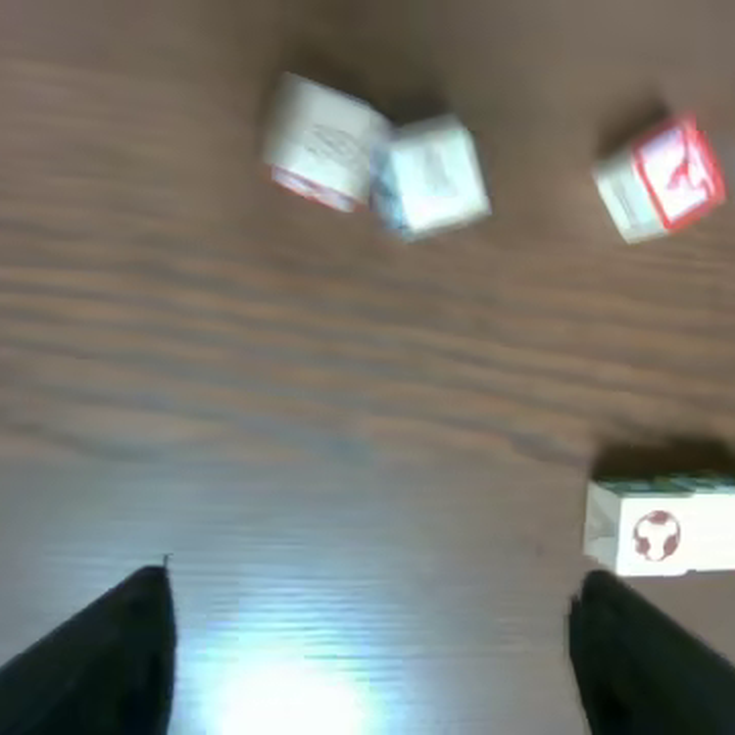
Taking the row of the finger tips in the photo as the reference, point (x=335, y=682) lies below it.
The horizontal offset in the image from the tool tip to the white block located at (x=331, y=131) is 1.4cm to the left.
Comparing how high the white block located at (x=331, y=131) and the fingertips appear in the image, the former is higher.
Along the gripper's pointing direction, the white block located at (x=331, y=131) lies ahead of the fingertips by 16.6cm.
